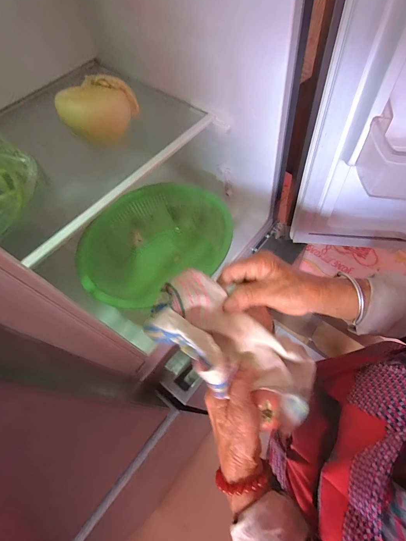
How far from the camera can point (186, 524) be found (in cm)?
102.2

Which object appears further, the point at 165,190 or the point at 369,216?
the point at 165,190

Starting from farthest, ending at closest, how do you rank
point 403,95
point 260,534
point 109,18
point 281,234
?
point 281,234, point 109,18, point 403,95, point 260,534

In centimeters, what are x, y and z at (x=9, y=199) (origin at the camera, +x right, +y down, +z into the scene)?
(-19.0, -7.0, 31.1)

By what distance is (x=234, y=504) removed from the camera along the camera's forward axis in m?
0.257

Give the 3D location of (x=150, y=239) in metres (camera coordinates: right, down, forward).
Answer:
(-0.090, -0.055, 0.531)

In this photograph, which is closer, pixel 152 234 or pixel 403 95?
pixel 403 95

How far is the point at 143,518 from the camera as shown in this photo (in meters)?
1.028

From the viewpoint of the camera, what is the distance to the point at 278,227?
53.7 cm

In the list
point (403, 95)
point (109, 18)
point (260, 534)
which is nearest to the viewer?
point (260, 534)

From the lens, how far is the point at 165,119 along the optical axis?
0.471 m

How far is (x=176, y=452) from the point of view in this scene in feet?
3.681

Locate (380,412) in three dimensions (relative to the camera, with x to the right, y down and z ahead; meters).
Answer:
(0.159, 0.128, 0.225)

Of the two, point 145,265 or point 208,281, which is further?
point 145,265

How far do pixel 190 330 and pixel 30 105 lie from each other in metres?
0.443

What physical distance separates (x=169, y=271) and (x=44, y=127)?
0.991 ft

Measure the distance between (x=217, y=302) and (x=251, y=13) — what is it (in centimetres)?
29.7

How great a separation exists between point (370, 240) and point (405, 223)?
62 mm

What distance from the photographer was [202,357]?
0.239 m

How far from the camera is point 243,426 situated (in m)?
0.265

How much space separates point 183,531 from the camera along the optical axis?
1012 millimetres

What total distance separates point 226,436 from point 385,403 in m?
0.152

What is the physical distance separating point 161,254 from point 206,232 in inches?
3.60
